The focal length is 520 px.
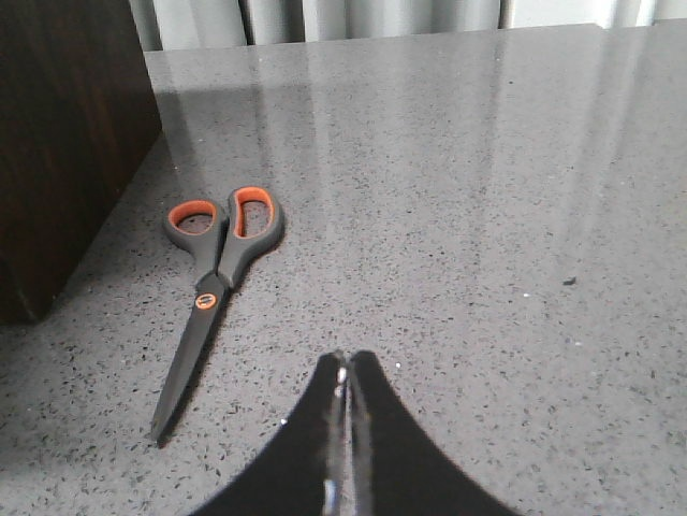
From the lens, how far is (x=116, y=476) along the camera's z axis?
0.695 feet

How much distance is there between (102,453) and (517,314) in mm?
204

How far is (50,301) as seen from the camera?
294mm

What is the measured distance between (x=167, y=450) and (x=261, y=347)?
6.4 centimetres

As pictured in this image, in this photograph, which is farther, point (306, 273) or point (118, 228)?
point (118, 228)

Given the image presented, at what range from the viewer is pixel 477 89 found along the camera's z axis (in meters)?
0.528

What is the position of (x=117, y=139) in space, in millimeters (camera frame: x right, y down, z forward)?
(-168, -79, 387)

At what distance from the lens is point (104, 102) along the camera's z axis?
366 mm

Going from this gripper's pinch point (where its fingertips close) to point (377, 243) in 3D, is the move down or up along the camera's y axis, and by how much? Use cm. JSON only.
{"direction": "up", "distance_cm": 3.4}

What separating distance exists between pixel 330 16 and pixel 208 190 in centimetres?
40.4

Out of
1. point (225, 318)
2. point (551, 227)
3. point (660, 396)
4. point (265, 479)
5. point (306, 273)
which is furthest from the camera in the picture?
point (551, 227)

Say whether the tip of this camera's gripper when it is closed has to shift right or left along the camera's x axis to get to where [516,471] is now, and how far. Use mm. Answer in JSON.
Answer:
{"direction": "right", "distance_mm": 65}

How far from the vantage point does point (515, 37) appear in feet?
2.158

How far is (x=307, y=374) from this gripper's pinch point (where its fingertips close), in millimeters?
136

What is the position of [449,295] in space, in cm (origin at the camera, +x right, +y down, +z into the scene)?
(5.6, 2.6, 28.8)

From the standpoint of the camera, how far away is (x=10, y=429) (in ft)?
0.764

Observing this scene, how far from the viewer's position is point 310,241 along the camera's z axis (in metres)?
0.336

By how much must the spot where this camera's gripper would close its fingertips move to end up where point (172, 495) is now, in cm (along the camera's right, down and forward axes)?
(-6.8, 6.4, 8.7)

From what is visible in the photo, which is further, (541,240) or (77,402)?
(541,240)

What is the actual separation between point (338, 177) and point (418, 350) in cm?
18.2

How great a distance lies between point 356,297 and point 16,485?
0.566ft

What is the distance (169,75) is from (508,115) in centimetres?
38.3

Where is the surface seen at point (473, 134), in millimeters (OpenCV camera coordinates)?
(107, -95, 447)

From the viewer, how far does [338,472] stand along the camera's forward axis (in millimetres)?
77

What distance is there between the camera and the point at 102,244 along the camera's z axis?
342mm

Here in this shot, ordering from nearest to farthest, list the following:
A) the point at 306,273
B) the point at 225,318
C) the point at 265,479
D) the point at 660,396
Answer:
the point at 265,479, the point at 660,396, the point at 225,318, the point at 306,273

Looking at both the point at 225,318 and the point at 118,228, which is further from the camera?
the point at 118,228
